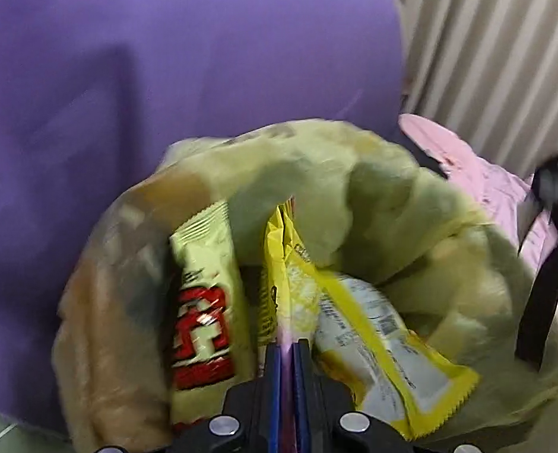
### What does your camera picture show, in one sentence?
It shows yellow packets inside an open, crinkled pale bag or liner, with a purple surface behind it and my gripper at the bottom.

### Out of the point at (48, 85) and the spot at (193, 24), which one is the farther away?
spot at (193, 24)

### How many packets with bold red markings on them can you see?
Just one.

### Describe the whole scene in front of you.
I'm looking into an open, pale yellowish bag or liner that holds a few yellow packets, one of them with bold red markings and another partly silvery white. A large smooth purple surface fills the background on the left, and something pink lies near pale vertical folds or ridges on the right. Dark parts of my gripper reach in from the bottom edge.

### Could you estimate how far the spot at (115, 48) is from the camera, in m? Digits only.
0.146

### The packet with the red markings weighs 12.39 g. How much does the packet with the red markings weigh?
The packet with the red markings weighs 12.39 g.

